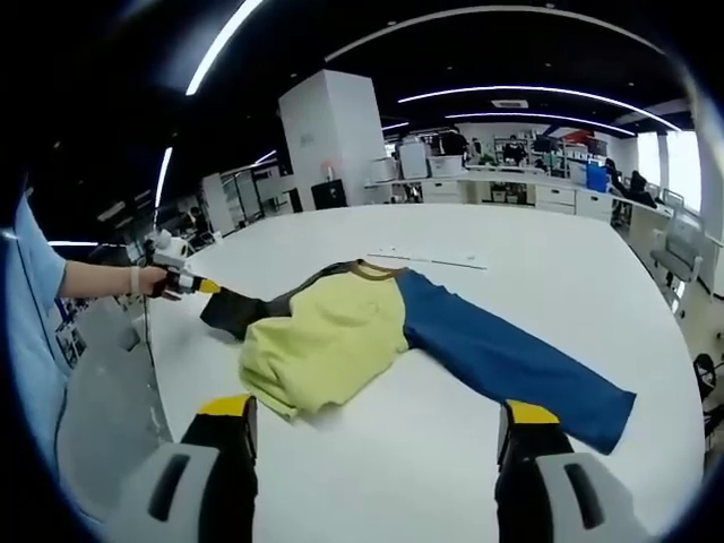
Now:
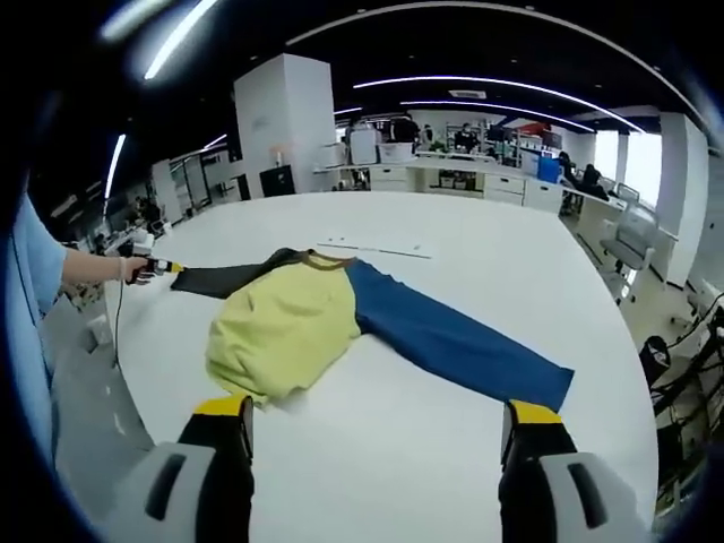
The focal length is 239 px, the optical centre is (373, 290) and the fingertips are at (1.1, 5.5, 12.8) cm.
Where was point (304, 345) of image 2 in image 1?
[345, 357]
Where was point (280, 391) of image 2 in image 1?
[311, 404]
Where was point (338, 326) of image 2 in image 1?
[384, 338]
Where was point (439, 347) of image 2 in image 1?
[492, 365]
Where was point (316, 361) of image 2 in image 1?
[356, 375]
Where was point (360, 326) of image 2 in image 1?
[408, 340]
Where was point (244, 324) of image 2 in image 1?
[282, 330]
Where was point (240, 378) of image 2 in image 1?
[271, 387]
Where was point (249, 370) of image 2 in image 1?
[281, 379]
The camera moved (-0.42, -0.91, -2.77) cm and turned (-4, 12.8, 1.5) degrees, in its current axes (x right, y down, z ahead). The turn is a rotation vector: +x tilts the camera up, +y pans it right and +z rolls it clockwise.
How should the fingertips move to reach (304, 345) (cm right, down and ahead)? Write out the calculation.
Match in image 1: (345, 357)
Lens distortion: too large to triangulate
Depth ≈ 31.3 cm
Right of the camera ≈ -9.5 cm
Down from the camera ≈ 7.6 cm
From the fingertips = (right, down, depth) - fingertips = (-9.5, 7.6, 31.3) - (1.1, 5.5, 12.8) = (-10.6, 2.1, 18.5) cm
Between the fingers? no
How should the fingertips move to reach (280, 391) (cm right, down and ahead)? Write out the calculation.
Match in image 1: (311, 404)
Lens distortion: too large to triangulate
Depth ≈ 23.8 cm
Right of the camera ≈ -10.6 cm
Down from the camera ≈ 11.4 cm
From the fingertips = (right, down, depth) - fingertips = (-10.6, 11.4, 23.8) - (1.1, 5.5, 12.8) = (-11.7, 5.9, 11.0) cm
Between the fingers? no
